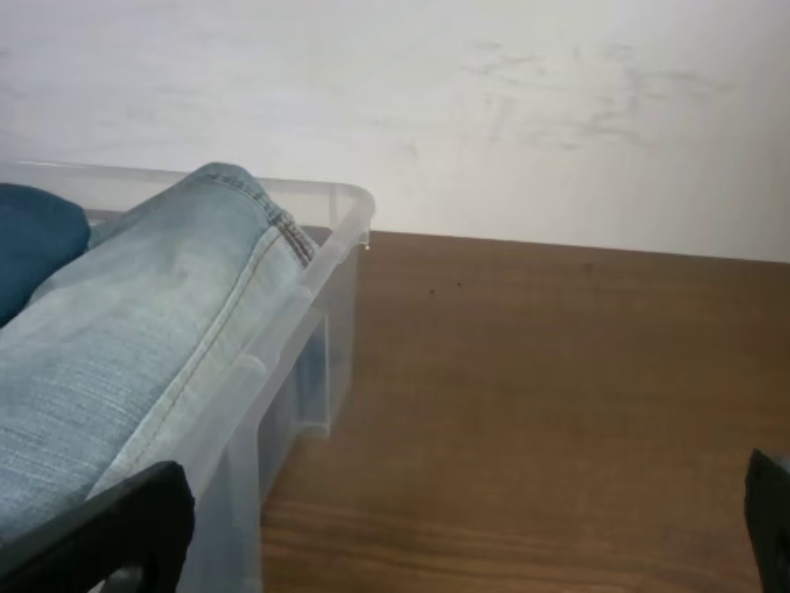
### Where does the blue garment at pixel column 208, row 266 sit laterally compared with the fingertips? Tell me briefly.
Estimate: 10.9 centimeters left.

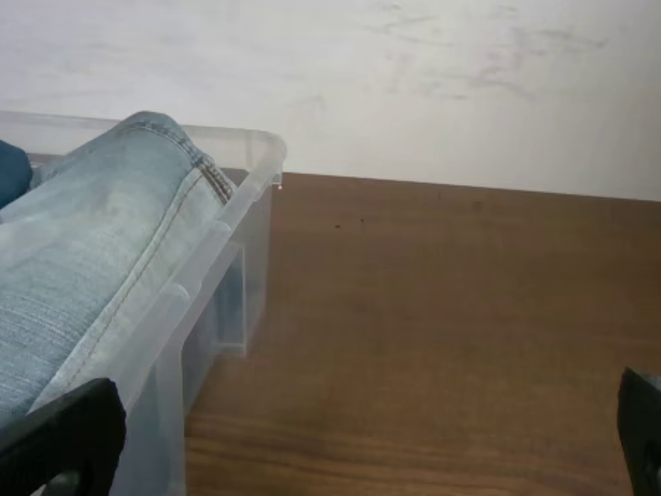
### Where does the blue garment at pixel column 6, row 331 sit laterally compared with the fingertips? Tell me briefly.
Estimate: 13.2 centimeters left.

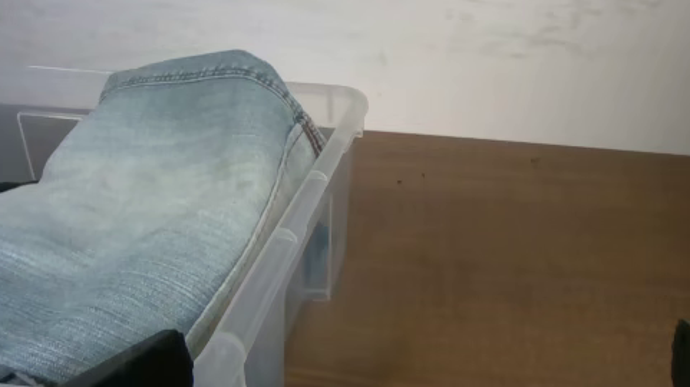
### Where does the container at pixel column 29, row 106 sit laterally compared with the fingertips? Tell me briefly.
Estimate: 31.2 centimeters left.

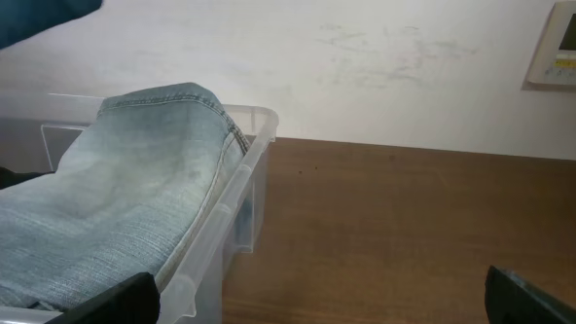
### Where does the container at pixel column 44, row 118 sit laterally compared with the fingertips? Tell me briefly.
Estimate: 31.7 centimeters left.

